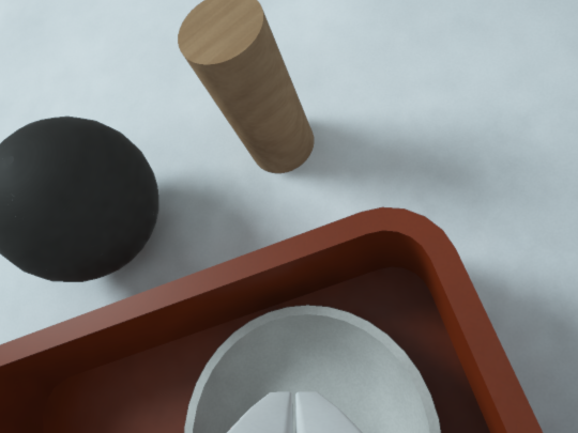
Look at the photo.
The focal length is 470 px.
[request] what is distance of the cylinder at (247, 78) to the camera
[reply] 152 mm
[request] The bowl at (326, 368) and the spot at (21, 349): distance?
[reply] 106 mm
[request] is the spot at (21, 349) closer than 98 mm to the camera
[reply] No
[request] Using depth, how far is the tray at (164, 337) from the cylinder at (247, 78)?
[reply] 102 mm
[request] Which has the larger depth value, the spot at (209, 10) or the tray at (164, 337)?
[reply] The tray at (164, 337)
[request] quick check: the spot at (1, 251) or the spot at (447, 105) closer to cam?
[reply] The spot at (1, 251)
